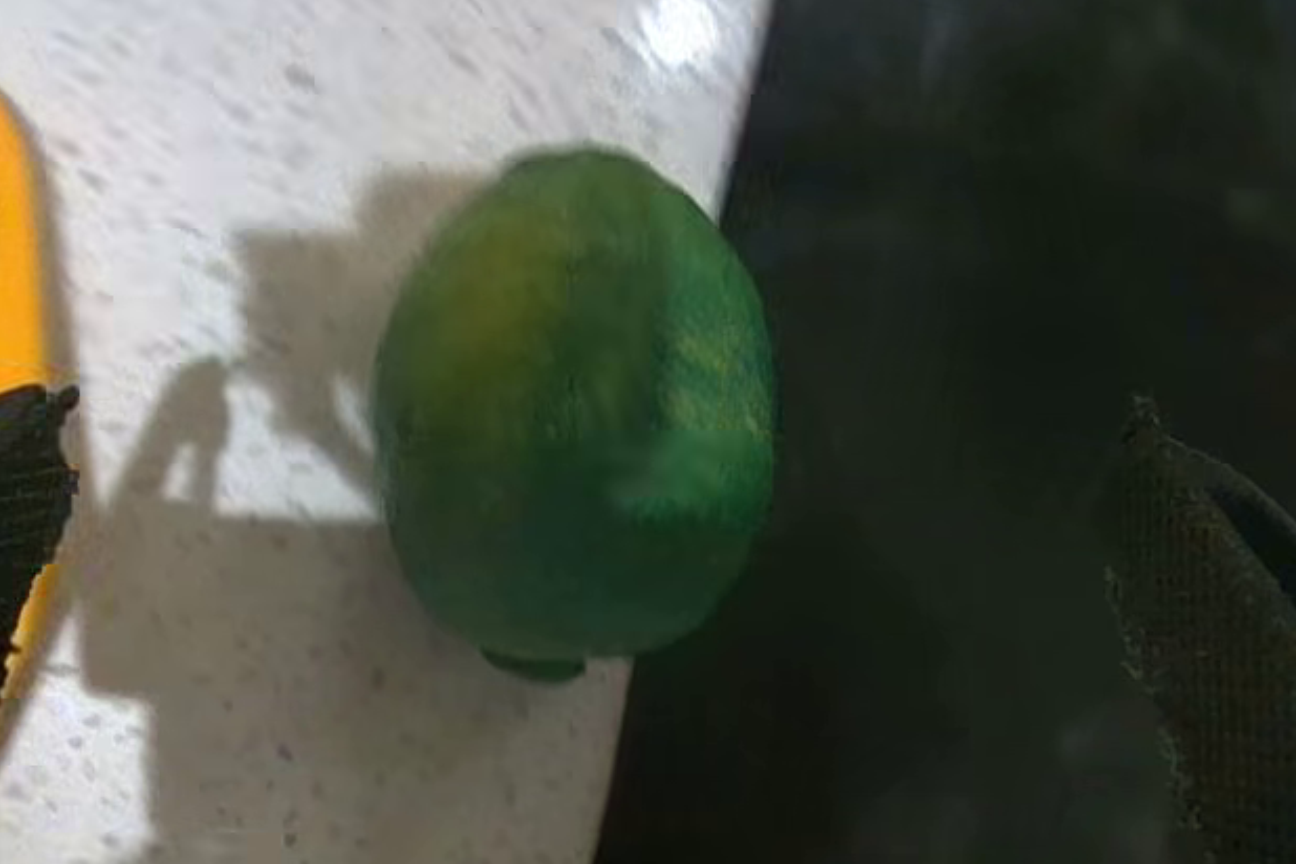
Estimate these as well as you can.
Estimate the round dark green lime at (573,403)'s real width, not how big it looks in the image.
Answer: 2.5in
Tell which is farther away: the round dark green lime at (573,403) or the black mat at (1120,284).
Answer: the black mat
